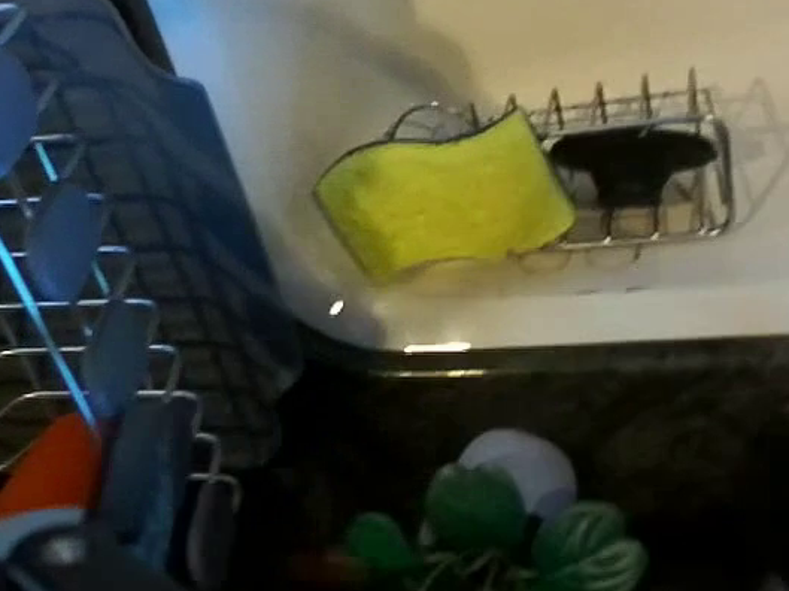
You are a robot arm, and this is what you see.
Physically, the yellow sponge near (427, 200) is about 0.121 metres in length.
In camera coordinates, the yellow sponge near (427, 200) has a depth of 0.569 metres.
